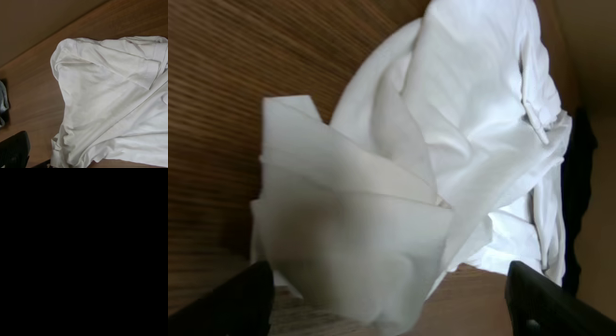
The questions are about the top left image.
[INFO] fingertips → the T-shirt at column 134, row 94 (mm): 237
